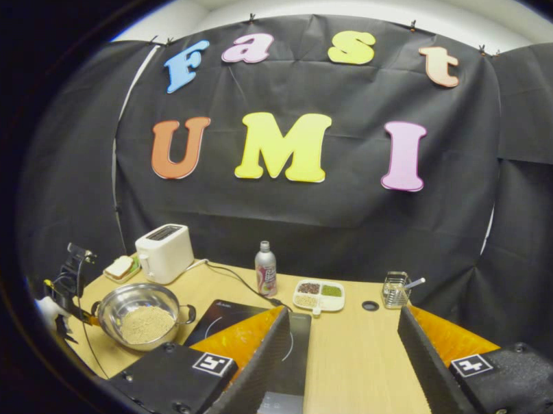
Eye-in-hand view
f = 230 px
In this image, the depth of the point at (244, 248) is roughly 0.817 m.
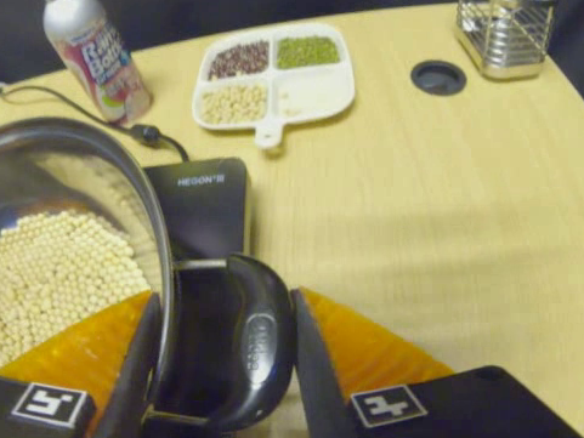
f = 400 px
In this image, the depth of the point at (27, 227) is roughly 0.201 m.
